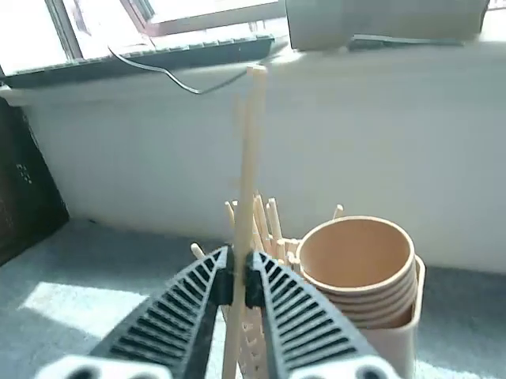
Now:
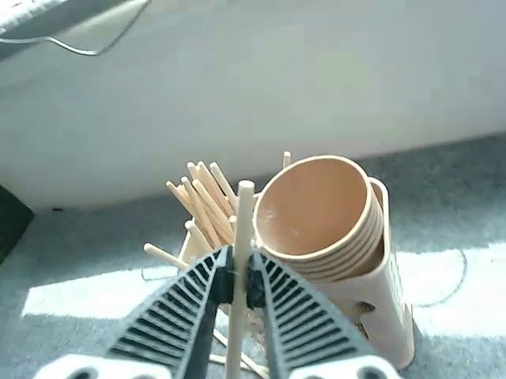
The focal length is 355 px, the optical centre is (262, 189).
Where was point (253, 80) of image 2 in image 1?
[317, 156]
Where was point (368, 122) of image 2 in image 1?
[412, 226]
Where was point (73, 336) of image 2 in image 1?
[64, 339]
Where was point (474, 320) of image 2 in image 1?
out of view
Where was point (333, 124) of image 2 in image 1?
[377, 217]
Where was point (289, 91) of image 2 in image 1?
[346, 175]
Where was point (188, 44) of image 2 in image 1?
[273, 110]
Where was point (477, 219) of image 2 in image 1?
[504, 350]
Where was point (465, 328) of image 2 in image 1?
out of view
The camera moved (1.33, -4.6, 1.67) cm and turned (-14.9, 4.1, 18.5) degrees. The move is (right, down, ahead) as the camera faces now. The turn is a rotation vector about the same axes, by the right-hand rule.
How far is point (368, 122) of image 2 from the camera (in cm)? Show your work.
Match in image 1: (412, 226)
Lens distortion: small
Corrected for the turn = (412, 226) rotated by (14.9, -4.1, -18.5) degrees = (375, 89)
Parallax in y = 89 - 122 = -33 px
Pixels from centre = 89 - 189 = -100 px
Depth = (focal length · move down - pixels from centre · move ahead) / parallax = (355 · (-4.6) - (-100) · 1.67) / (-33) = (-1633 - (-167)) / (-33) = -1466 / (-33) = 44.4 cm
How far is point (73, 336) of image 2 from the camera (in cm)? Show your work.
Match in image 1: (64, 339)
Lens distortion: small
Corrected for the turn = (64, 339) rotated by (14.9, -4.1, -18.5) degrees = (91, 298)
Parallax in y = 298 - 336 = -38 px
Pixels from centre = 298 - 189 = 109 px
Depth = (focal length · move down - pixels from centre · move ahead) / parallax = (355 · (-4.6) - 109 · 1.67) / (-38) = (-1633 - 182.03) / (-38) = -1815.03 / (-38) = 47.8 cm
